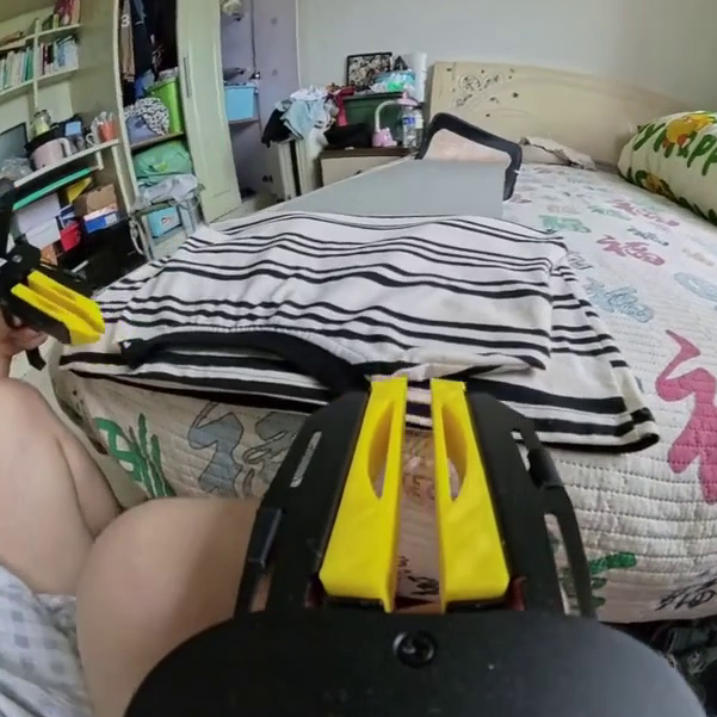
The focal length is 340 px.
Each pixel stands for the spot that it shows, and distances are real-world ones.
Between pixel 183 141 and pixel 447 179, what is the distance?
6.625 feet

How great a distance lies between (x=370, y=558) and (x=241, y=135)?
3273 millimetres

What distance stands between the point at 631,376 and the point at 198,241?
511mm

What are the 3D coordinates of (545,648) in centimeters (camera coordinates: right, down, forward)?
(2.7, 4.6, 3.4)

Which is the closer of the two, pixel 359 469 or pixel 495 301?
pixel 359 469

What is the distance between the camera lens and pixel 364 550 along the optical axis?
6.3 centimetres

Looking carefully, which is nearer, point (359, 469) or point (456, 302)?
point (359, 469)

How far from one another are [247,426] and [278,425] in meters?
0.030

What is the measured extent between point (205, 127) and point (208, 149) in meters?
0.166

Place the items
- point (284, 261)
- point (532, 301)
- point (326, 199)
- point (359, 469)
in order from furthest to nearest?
1. point (326, 199)
2. point (284, 261)
3. point (532, 301)
4. point (359, 469)

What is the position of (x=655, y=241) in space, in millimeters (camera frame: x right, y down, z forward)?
(523, -232, 435)

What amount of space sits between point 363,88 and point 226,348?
2.296 meters

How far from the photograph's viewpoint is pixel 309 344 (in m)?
0.233

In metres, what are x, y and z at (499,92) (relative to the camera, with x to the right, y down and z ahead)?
(0.776, -1.683, 1.609)

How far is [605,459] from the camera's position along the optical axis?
0.544 ft

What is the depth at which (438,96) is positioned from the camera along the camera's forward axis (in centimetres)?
178.4

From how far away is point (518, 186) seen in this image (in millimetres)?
833

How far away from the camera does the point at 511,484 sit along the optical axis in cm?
7.1

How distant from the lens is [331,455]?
8.8 cm

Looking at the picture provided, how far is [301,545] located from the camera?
6.5 cm

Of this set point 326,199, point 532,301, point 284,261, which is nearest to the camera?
point 532,301

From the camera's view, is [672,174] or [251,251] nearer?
[251,251]

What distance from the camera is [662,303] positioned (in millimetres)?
278
